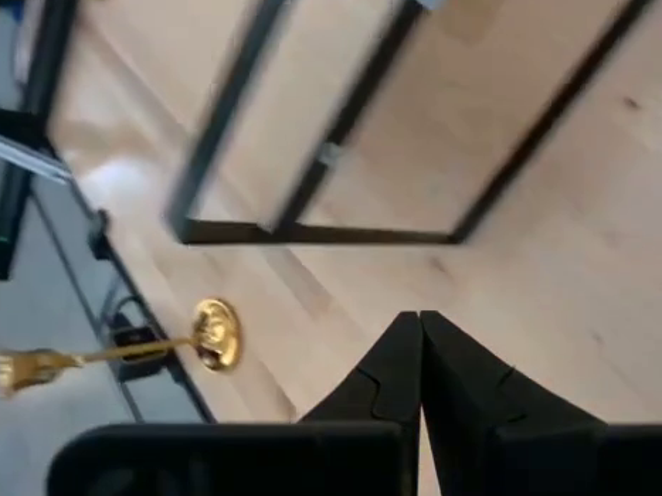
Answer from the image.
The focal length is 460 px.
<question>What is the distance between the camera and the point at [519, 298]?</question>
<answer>roughly 242mm</answer>
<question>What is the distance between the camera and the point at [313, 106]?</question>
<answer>roughly 142mm</answer>
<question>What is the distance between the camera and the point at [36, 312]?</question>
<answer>roughly 3145mm</answer>
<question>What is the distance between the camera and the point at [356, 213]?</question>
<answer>roughly 319mm</answer>
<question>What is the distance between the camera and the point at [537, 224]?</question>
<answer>roughly 235mm</answer>
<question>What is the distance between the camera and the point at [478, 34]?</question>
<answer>roughly 256mm</answer>
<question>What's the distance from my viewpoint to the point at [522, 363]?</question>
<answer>roughly 241mm</answer>
